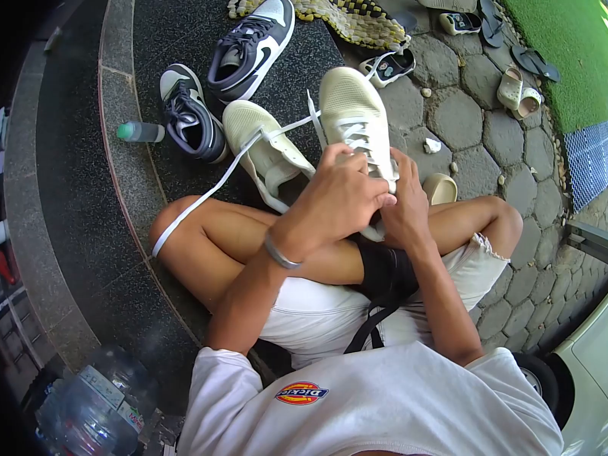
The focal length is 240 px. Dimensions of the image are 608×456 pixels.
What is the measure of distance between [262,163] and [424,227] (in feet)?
0.948

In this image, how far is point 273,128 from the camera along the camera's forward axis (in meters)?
0.378

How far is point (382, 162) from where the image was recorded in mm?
325

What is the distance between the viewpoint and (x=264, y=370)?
58.4 centimetres

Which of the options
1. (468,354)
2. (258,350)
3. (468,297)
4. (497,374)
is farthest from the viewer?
(258,350)

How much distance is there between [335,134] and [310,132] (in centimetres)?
13.4

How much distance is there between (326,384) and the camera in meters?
0.247

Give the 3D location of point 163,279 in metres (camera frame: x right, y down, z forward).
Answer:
(-0.288, 0.100, 0.407)

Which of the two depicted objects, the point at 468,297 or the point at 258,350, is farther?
the point at 258,350

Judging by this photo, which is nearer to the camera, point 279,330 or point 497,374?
point 497,374

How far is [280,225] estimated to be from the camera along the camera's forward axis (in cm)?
25.4

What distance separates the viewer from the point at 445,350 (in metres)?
0.315

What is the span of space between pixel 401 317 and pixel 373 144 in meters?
0.303

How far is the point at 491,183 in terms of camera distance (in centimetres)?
55.3

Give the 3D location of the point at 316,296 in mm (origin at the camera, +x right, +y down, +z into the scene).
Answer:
(20, 114, 382)

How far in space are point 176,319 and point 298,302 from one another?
271 millimetres

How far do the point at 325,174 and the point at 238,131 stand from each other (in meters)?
0.219

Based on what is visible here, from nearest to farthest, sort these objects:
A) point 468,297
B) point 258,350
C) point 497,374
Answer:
1. point 497,374
2. point 468,297
3. point 258,350

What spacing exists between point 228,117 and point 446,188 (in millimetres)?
532

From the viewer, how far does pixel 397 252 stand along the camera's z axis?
393 mm

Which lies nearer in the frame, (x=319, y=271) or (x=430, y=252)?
(x=430, y=252)

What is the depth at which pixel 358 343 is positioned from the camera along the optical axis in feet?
1.072

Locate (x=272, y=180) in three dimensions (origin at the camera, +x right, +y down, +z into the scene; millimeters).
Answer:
(-53, -77, 373)
